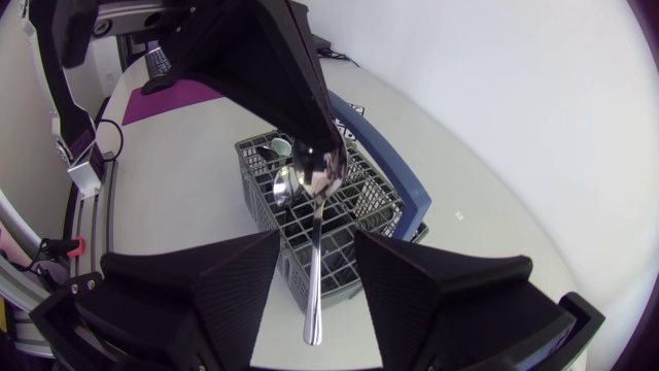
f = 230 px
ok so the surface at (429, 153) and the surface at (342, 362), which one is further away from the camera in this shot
surface at (429, 153)
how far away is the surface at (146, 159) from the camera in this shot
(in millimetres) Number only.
397
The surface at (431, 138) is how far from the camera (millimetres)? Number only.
604
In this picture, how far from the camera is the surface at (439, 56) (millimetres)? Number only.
602
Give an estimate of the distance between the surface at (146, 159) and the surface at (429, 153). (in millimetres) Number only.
666
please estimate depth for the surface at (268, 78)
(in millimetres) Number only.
110
